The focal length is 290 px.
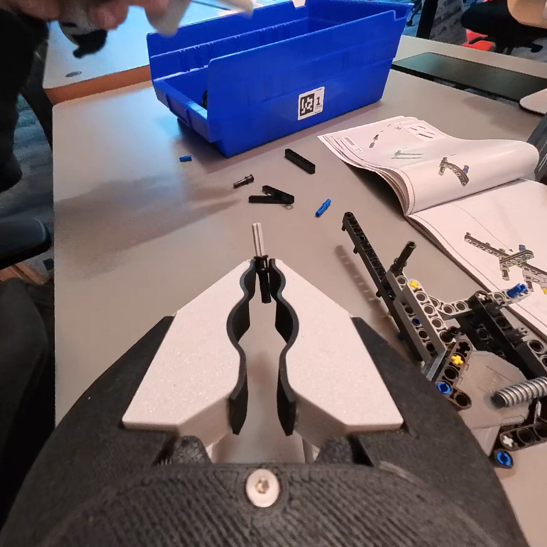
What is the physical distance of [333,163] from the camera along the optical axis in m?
0.342

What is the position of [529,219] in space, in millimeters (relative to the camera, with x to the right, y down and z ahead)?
(212, -44, 250)

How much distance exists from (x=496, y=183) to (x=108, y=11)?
0.351 meters

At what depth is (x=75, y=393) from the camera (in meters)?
0.175

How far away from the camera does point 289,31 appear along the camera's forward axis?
50.4 centimetres

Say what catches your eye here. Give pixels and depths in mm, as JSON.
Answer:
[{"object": "open instruction booklet", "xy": [439, 167], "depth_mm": 265}, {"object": "bin", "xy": [275, 67], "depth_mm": 326}, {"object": "black pin", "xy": [243, 181], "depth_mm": 322}, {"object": "black beam", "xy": [300, 161], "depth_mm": 338}]

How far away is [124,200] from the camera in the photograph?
0.322 meters

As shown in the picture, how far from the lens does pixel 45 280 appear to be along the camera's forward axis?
2.902ft

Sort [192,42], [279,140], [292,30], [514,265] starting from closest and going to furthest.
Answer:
1. [514,265]
2. [279,140]
3. [192,42]
4. [292,30]

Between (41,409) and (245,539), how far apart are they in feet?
0.656

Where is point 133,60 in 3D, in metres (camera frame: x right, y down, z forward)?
(-0.312, -0.470, 0.652)

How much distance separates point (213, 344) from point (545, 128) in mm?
401

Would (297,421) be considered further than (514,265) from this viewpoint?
No

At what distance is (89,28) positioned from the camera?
239 mm

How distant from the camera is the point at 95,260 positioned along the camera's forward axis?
25.9cm

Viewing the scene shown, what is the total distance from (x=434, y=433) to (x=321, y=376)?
1.05 inches

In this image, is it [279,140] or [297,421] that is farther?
[279,140]

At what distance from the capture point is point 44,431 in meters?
0.165
